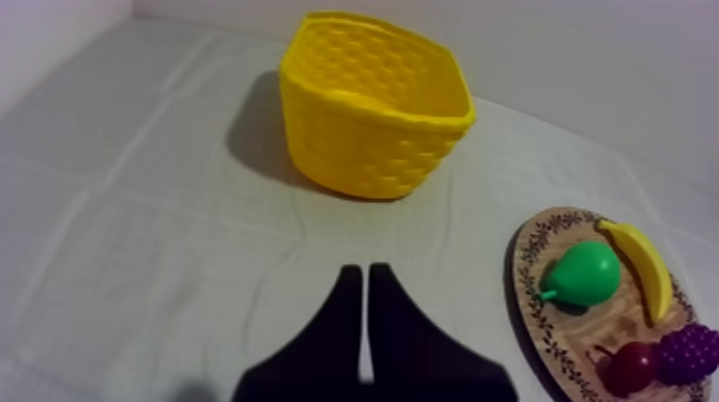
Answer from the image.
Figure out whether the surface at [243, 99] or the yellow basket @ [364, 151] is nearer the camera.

The yellow basket @ [364, 151]

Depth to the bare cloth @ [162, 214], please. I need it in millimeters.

354 mm

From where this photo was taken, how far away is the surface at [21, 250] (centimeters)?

27.5 cm

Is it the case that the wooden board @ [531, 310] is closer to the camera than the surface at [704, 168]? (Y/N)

Y

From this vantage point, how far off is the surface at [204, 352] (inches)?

10.7 in

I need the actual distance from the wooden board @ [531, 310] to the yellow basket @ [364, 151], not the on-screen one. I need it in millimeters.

220 mm

